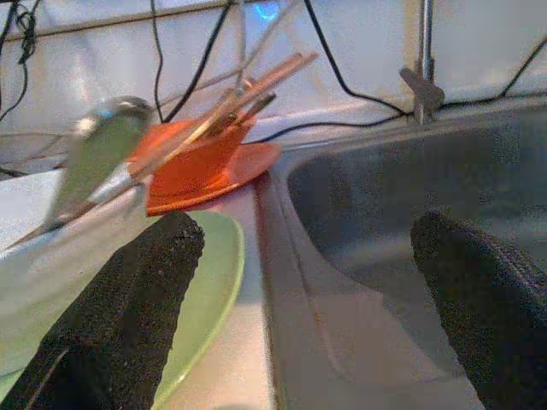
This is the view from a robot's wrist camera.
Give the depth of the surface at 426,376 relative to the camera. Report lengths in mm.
118 mm
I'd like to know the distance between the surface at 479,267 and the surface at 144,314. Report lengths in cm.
7.0 cm
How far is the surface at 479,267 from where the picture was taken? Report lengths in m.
0.073 m
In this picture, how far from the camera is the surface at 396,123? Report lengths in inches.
20.5 in
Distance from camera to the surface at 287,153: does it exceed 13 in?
Yes
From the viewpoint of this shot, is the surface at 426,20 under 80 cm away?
Yes
